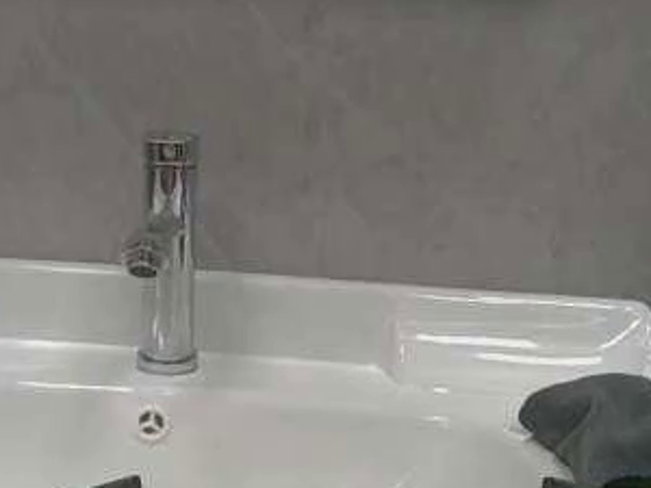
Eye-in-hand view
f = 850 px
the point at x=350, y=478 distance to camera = 62.7 centimetres
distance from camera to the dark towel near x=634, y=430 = 49.5 centimetres
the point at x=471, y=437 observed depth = 61.0 centimetres
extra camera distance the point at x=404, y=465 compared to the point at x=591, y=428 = 10.6 centimetres
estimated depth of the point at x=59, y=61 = 72.2 centimetres
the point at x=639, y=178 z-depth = 73.8 centimetres
